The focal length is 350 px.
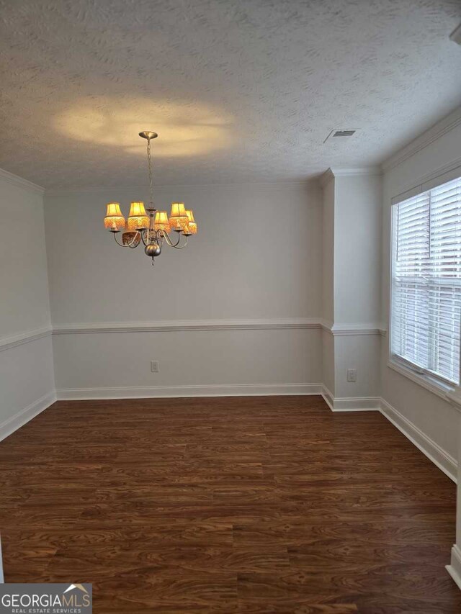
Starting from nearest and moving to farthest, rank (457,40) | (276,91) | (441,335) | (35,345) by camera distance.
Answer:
(457,40) < (276,91) < (441,335) < (35,345)

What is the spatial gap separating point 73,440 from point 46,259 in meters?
2.22

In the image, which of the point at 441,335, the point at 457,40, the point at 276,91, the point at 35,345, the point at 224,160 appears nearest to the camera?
the point at 457,40

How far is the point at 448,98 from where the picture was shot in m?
2.21

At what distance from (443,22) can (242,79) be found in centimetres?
94

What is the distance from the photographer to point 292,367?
4406 millimetres

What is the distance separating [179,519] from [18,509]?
1.09 meters

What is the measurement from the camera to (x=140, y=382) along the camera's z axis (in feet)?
14.6

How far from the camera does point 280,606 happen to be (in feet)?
5.33

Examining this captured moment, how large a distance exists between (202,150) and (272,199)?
1.45 meters

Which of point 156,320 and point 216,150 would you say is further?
point 156,320

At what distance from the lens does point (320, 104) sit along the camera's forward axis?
7.34 ft

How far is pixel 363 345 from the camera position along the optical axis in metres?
3.87

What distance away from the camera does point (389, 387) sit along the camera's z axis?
12.0 ft

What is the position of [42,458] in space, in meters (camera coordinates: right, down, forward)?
(-1.60, 1.29, 3.02)

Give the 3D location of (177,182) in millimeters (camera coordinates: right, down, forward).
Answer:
(-609, -1433, 4074)

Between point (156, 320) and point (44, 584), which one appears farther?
point (156, 320)

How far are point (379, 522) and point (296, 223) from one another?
3.14m

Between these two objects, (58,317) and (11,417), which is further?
(58,317)

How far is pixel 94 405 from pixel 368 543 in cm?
330

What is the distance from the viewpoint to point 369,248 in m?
3.76

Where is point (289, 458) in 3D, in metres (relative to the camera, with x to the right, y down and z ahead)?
(0.48, 1.24, 2.90)

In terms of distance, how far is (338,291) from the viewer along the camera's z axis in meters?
3.83
